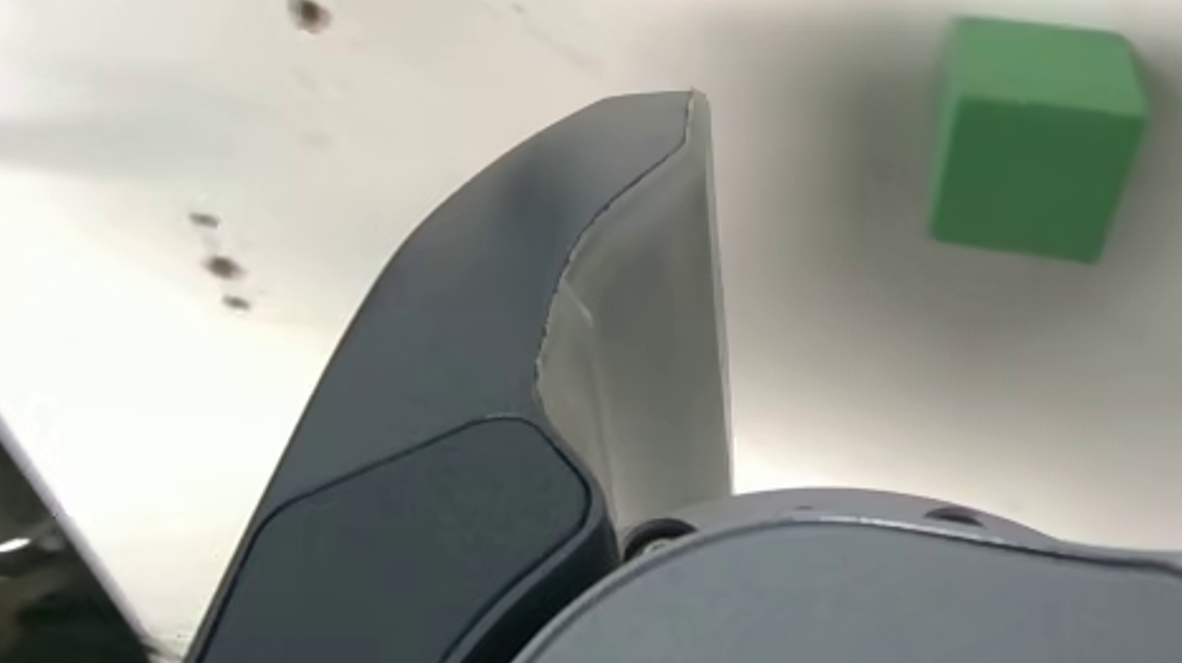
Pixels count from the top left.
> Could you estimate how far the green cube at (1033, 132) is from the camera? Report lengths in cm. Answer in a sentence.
The estimated depth of the green cube at (1033, 132) from the camera is 20.8 centimeters.
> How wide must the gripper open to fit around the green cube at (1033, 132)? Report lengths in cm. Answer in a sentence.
The real-world width of the green cube at (1033, 132) is close to 4.1 centimeters.
